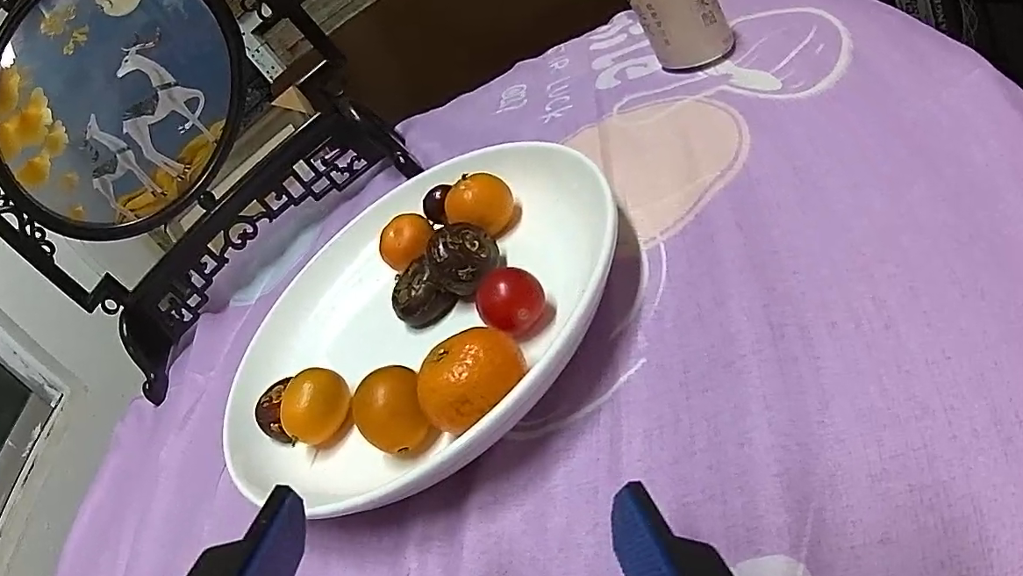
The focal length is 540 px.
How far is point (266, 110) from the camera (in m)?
1.165
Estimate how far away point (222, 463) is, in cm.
35.1
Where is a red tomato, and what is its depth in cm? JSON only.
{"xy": [511, 301], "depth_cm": 23.2}
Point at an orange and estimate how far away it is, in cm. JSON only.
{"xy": [471, 369], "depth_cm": 19.9}
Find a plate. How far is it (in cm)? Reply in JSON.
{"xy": [335, 317], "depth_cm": 36.9}
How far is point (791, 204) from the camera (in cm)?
20.1
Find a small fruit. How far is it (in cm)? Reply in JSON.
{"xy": [316, 400], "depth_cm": 26.5}
